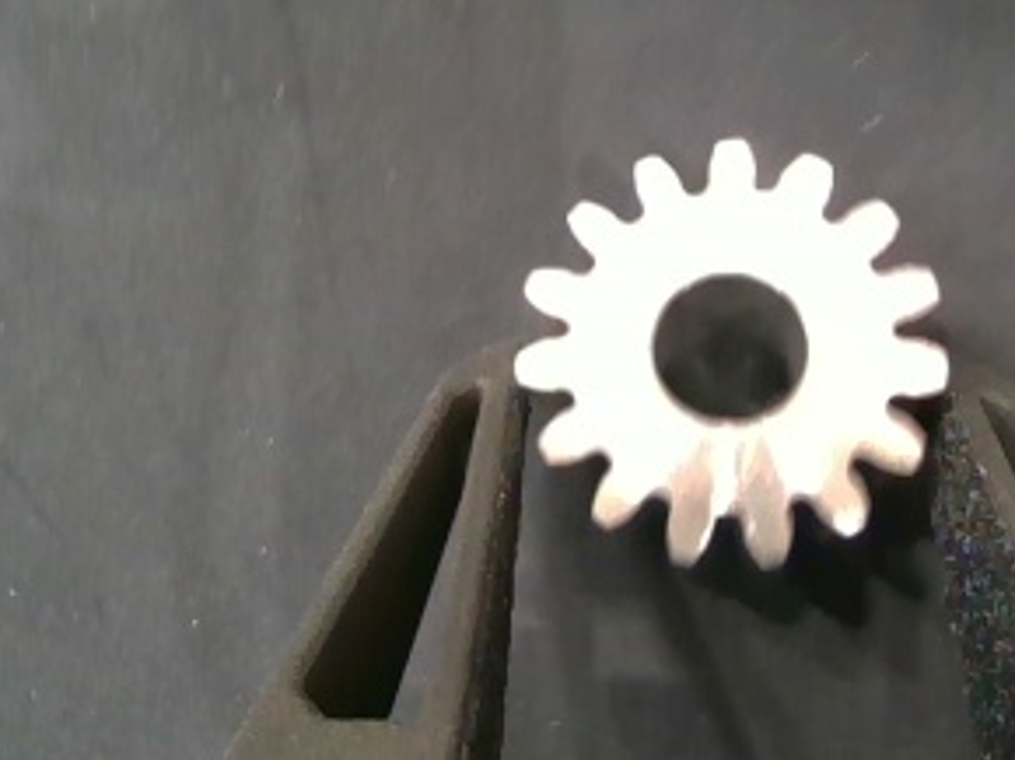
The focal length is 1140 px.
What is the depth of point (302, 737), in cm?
7.5
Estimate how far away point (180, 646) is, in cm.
14.1
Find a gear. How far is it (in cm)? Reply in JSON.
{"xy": [733, 460], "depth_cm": 11.4}
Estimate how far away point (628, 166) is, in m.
0.139
